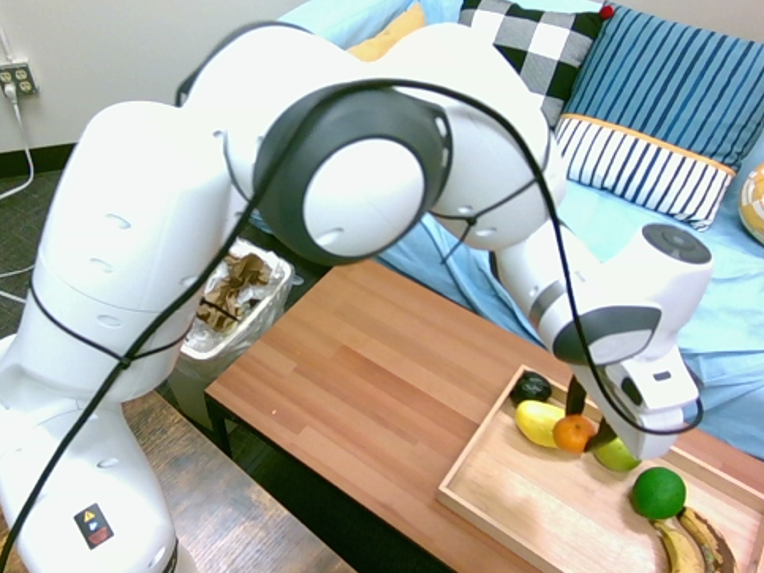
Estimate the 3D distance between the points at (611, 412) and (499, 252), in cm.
24.8
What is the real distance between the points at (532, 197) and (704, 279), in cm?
28.5
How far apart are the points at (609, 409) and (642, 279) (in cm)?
21.4
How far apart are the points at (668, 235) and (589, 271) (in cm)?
8.0
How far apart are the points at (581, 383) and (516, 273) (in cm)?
24.0
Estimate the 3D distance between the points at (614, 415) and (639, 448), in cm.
5.0
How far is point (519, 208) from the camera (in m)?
0.449
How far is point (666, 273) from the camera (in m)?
0.593
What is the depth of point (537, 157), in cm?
44.2
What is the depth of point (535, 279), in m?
0.641
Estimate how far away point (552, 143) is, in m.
0.449
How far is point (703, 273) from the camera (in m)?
0.600
